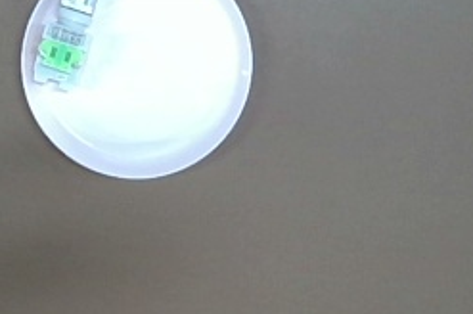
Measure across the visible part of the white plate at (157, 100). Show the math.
Physical size ≈ 18.5 cm
Edge pixels: (22, 63), (251, 63)
Apparent size = 251 - 22 = 229 px
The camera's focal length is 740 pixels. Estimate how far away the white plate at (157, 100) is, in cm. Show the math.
Distance from the camera = focal length · physical size / apparent size = 740 · 18.5 / 229 = 59.8 cm
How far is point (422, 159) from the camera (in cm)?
61.8
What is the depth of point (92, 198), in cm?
62.3
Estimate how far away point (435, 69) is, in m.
0.609
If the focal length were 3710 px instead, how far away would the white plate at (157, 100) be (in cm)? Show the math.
Distance from the camera = focal length · physical size / apparent size = 3710 · 18.5 / 229 = 299.7 cm
